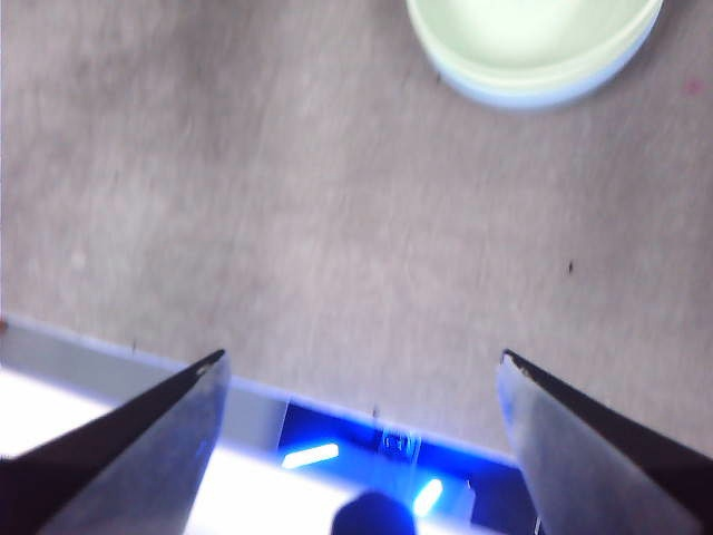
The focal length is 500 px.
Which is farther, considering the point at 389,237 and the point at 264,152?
the point at 264,152

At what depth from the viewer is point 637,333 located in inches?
11.84

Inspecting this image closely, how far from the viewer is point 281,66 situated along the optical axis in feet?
1.352

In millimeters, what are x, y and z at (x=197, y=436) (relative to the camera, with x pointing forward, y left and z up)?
(91, 30, -31)

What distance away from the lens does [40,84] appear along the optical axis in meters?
0.511

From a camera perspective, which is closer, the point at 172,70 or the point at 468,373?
the point at 468,373

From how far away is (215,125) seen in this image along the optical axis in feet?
1.400

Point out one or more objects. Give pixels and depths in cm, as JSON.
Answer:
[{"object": "stacked bowls", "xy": [535, 45], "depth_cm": 33.0}]

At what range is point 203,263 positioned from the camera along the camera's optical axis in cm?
41.4

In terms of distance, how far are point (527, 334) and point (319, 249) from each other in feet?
0.528

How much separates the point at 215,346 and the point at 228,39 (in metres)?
0.261

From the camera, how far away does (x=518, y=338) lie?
0.324 meters

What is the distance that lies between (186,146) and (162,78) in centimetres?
7.4

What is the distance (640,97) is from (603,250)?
99mm

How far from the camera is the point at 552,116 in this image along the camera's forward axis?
334 millimetres

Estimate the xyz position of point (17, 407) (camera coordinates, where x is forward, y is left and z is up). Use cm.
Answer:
(46.6, 32.3, -13.1)

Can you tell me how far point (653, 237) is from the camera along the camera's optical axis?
0.304 metres
